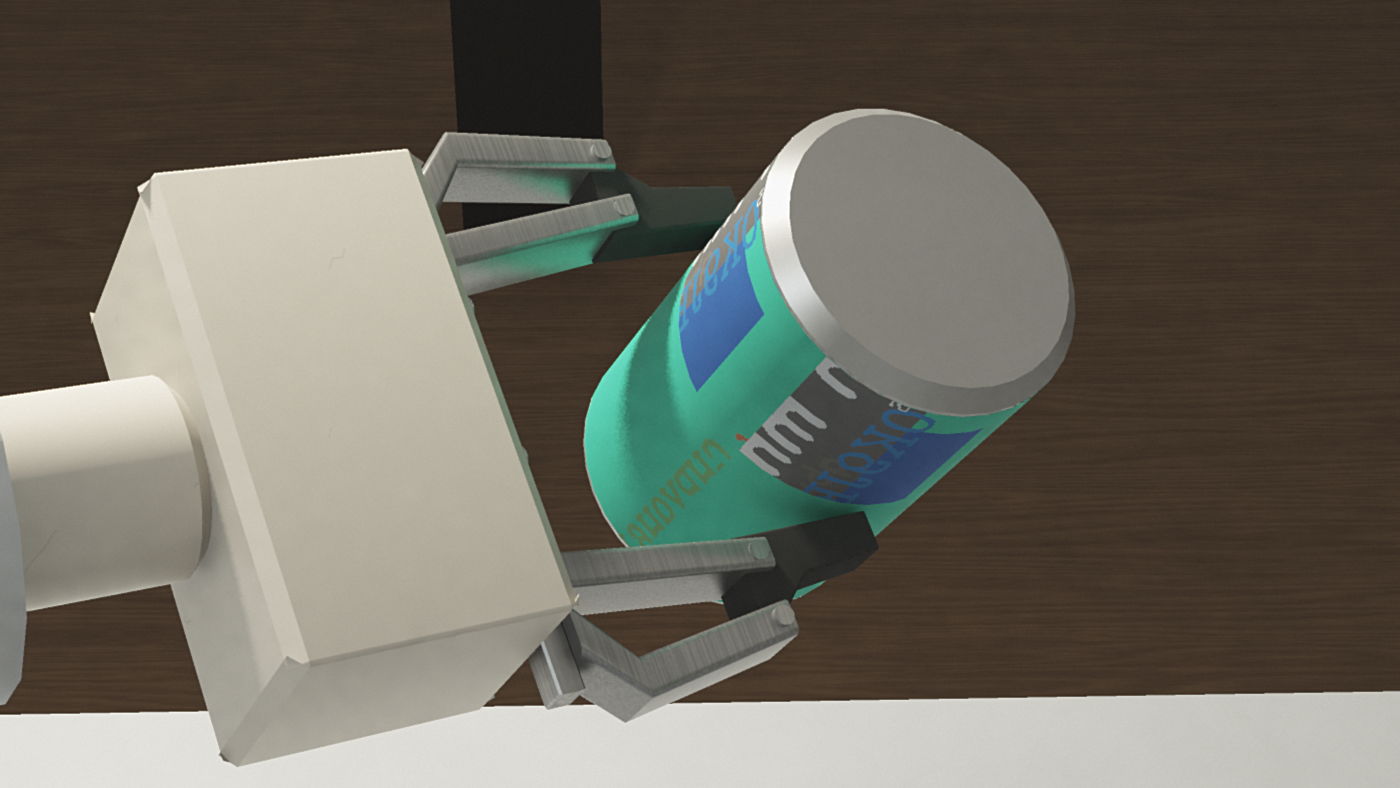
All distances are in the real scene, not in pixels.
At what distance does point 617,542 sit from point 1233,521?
525mm

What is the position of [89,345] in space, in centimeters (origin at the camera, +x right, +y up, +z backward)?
(-57.9, 4.6, -215.6)

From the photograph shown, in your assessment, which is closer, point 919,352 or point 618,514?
point 919,352

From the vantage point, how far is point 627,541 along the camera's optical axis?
0.534 meters

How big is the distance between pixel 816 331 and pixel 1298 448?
1.656 metres

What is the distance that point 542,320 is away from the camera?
2197 millimetres

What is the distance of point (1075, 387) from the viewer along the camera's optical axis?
6.911 feet

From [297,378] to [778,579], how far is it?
0.113 meters

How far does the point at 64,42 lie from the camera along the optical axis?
270.2 cm

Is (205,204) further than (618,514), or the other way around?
(618,514)

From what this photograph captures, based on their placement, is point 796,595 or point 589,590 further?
point 796,595

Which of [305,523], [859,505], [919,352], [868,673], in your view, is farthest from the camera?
[868,673]

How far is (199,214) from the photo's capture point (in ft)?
1.434

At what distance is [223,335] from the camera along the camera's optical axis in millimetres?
427

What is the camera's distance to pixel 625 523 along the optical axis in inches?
20.89

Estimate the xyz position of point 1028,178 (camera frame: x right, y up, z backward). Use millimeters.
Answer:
(352, 231, -2438)

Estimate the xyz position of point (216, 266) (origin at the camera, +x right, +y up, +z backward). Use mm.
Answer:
(-92, 24, -433)

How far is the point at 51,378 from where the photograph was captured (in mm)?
2109

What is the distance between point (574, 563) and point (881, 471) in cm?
7.0

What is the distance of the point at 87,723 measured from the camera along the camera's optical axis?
0.689 metres

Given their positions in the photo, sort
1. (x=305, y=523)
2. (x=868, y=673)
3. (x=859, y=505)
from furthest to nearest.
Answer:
(x=868, y=673), (x=859, y=505), (x=305, y=523)

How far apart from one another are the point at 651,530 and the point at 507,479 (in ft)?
0.304

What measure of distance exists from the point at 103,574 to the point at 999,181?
0.204m
